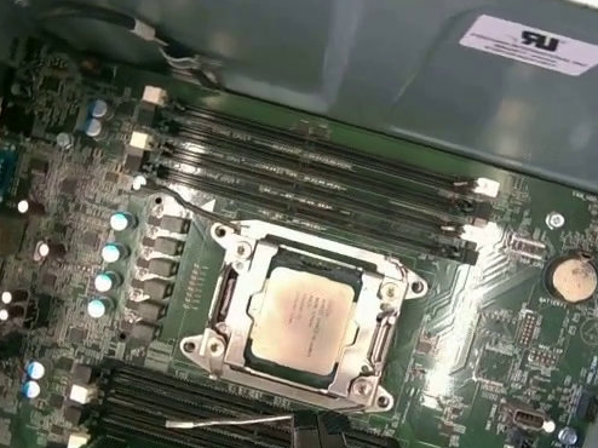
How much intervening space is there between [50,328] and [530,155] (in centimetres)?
23.1

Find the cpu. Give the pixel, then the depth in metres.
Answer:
[299, 319], 0.217 metres

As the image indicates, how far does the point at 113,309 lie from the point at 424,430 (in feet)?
0.52

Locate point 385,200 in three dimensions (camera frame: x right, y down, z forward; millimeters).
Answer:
(40, -11, 224)

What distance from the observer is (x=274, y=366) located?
0.724 ft

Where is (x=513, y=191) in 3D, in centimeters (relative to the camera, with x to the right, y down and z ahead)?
(10.0, -1.5, 22.6)

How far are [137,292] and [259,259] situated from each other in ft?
0.20

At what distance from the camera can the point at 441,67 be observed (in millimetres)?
140

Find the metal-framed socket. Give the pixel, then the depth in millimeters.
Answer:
(386, 300), 219 millimeters

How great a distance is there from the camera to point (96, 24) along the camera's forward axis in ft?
0.60

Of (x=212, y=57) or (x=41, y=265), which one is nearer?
(x=212, y=57)

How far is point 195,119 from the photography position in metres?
0.22

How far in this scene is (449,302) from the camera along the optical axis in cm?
22.5

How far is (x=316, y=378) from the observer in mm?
219

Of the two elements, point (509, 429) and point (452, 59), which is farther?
point (509, 429)

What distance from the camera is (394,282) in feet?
0.72

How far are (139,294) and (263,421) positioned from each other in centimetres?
8.3

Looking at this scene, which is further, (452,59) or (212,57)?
(212,57)

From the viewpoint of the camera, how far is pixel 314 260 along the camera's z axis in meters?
0.22
